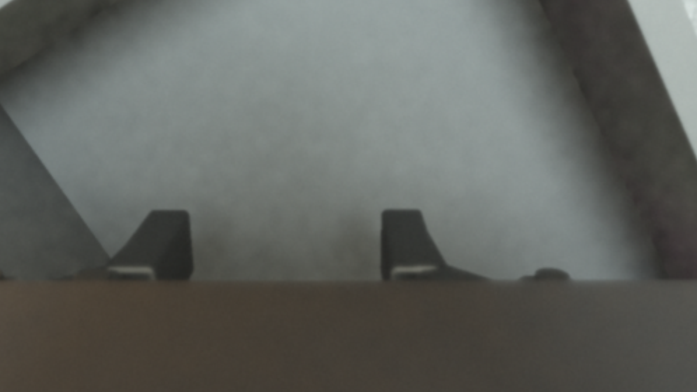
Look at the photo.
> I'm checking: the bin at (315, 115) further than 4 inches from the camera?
Yes.
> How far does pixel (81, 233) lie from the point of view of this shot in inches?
6.6 inches.
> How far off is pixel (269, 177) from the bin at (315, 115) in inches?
0.8 inches.
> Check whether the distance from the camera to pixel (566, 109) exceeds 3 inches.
Yes.
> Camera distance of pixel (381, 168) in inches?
6.6 inches.
